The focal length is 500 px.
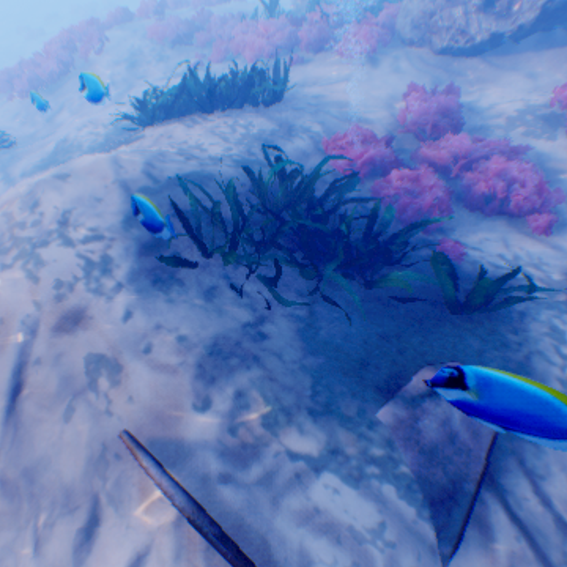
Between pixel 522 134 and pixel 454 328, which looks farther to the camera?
pixel 522 134

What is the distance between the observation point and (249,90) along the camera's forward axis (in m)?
9.54

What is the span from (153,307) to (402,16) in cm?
1159

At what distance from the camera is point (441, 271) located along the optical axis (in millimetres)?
5394

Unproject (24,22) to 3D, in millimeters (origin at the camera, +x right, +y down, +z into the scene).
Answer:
(-23194, -23008, 45313)

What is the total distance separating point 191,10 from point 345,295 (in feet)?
65.6

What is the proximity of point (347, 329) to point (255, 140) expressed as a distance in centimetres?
466

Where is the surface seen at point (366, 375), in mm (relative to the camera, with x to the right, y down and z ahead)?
(815, 944, 5068)

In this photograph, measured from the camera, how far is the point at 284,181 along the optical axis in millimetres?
6831

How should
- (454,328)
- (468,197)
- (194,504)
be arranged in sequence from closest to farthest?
(194,504)
(454,328)
(468,197)

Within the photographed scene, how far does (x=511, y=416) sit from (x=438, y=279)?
3287mm

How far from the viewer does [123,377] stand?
467cm

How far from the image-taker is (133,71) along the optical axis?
17.4 m

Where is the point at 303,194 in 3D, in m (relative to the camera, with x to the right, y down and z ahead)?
(0.22, -1.09, 6.46)

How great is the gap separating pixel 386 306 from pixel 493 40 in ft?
27.3

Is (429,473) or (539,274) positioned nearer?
(429,473)

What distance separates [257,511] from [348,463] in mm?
893

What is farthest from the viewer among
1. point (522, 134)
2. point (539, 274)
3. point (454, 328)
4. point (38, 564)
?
point (522, 134)

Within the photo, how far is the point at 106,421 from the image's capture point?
176 inches

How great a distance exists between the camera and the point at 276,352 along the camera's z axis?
5.06 m

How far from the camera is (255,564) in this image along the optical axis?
374cm

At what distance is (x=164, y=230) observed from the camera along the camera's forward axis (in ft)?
14.9

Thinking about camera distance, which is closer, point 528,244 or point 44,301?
point 44,301
